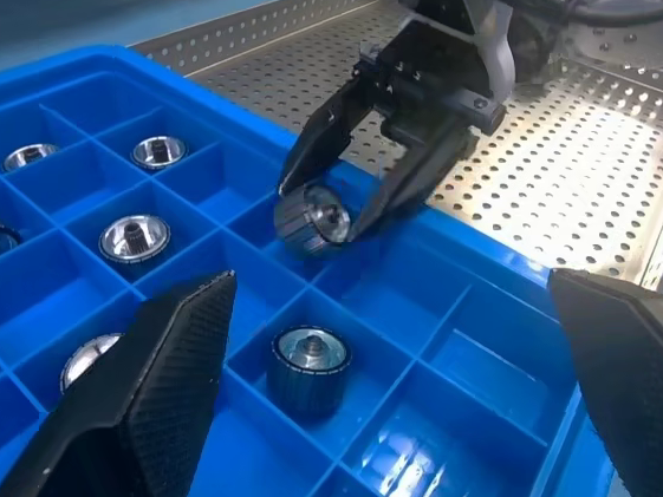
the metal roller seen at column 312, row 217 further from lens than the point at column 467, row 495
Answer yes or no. Yes.
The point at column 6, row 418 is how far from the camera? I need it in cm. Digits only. 18.1
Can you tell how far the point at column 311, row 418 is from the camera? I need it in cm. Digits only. 20.4
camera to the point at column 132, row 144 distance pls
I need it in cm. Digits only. 30.1
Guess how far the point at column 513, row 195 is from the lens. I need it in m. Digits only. 0.344
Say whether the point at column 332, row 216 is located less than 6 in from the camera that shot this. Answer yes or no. No.
